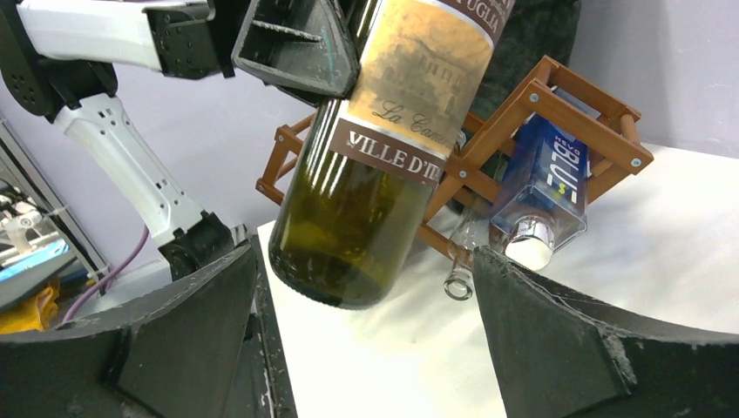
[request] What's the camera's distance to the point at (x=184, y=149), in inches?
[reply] 30.0 in
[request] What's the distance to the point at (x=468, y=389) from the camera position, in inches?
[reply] 13.9 in
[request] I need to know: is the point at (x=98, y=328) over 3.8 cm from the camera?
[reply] yes
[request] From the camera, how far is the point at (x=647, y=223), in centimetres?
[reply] 48.5 cm
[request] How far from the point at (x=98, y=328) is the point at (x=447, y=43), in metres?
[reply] 0.154 m
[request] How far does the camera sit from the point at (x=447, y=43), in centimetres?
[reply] 15.9 cm
